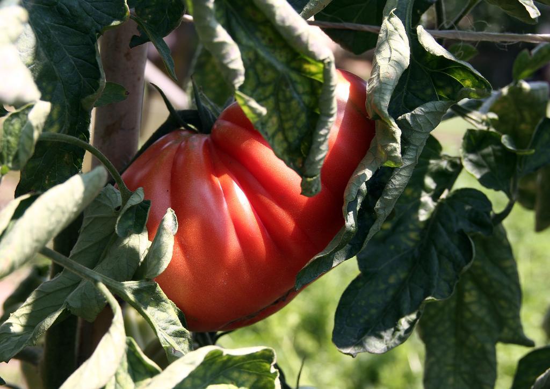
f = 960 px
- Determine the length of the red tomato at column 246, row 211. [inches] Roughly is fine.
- I'd say 4 in.
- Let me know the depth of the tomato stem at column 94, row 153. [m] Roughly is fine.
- Maybe 0.31 m.
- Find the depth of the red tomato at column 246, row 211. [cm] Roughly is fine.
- That's 35 cm.
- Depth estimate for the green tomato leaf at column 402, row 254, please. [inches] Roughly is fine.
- Roughly 16 in.
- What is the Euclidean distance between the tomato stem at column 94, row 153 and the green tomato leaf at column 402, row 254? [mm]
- ~147 mm
